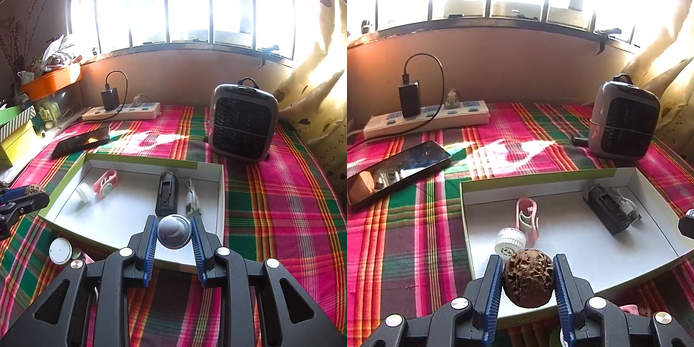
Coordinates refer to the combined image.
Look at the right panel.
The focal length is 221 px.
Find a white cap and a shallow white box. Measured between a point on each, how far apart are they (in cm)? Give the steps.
White cap: pixel (509, 241), depth ≈ 18.9 cm
Shallow white box: pixel (656, 196), depth ≈ 25.7 cm
Difference across the image ≈ 19.0 cm
Depth difference = 25.7 − 18.9 = 6.8 cm
Straight-line distance = √(difference across the image² + depth difference²) = √(19.0² + 6.8²) = 20.2 cm
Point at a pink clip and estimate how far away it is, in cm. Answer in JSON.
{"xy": [527, 217], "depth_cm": 22.7}
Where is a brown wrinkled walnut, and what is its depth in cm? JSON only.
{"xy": [528, 279], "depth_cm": 10.0}
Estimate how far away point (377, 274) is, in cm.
17.3
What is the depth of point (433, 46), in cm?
38.6
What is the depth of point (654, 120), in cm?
30.6
